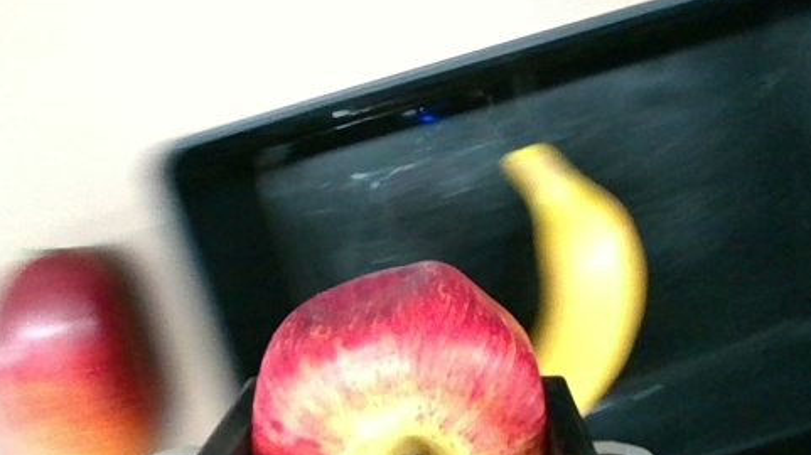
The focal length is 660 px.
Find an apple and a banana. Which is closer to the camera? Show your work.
Apple: at (398, 430), depth ~ 12.6 cm
Banana: at (589, 248), depth ~ 29.3 cm
Comparison: 12.6 < 29.3
Answer: apple
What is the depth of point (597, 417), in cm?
33.4
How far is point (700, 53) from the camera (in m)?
0.315
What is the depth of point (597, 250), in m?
0.292
